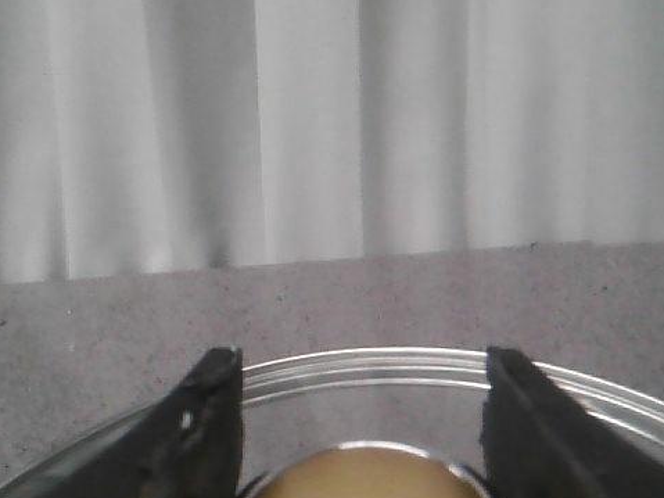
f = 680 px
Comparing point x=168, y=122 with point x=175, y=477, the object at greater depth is point x=168, y=122.
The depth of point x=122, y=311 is 57.0 cm.
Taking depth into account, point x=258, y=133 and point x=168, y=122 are 7.5 cm apart.
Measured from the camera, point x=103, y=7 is 55.9 cm away.
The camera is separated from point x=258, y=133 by 59.5 cm.
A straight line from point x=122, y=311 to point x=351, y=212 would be 20.9 cm long.
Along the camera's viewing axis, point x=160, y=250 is 63.7 cm out.
